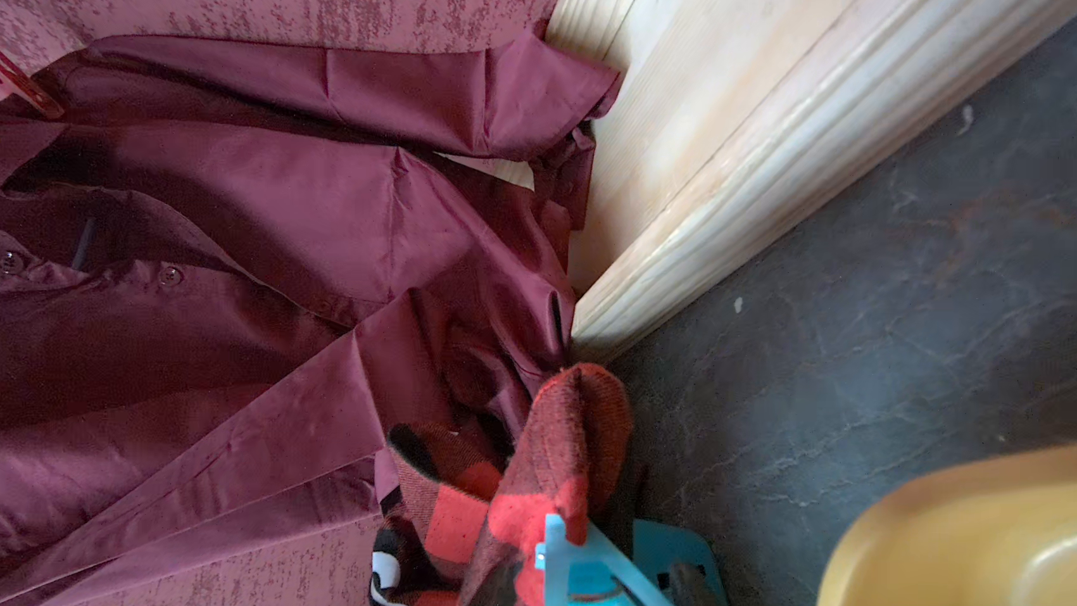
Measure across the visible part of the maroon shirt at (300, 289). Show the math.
True span ≈ 34.9 cm
Edges: (299, 48), (303, 533)
Span in the image = √((303 − 299)² + (533 − 48)²) = 485 px
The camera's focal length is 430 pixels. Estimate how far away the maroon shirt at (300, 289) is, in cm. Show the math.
Depth = focal length × true span / span in the image = 430 × 34.9 / 485 = 30.9 cm
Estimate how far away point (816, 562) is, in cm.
17.5
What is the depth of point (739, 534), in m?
0.209
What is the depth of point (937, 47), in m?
0.121
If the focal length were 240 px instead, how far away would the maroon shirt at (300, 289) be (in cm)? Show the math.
Depth = focal length × true span / span in the image = 240 × 34.9 / 485 = 17.3 cm
